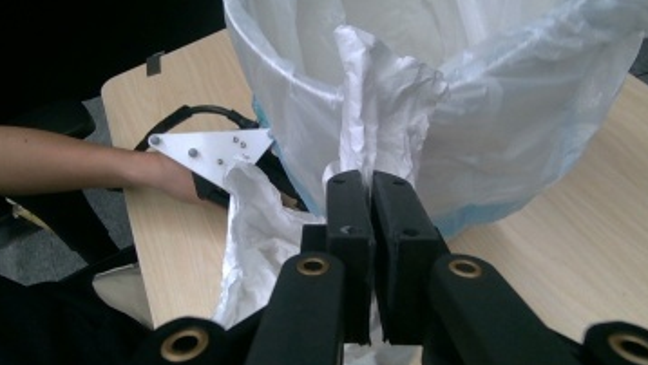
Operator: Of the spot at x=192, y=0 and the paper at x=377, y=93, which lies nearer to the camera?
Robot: paper at x=377, y=93
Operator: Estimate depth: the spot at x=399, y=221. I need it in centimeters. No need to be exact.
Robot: 8
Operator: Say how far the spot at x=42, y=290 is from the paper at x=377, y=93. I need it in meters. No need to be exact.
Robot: 0.53
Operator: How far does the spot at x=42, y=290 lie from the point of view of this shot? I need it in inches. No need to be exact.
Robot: 19
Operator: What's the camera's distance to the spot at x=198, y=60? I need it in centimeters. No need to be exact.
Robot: 59
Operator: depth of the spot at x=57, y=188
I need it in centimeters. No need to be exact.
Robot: 42
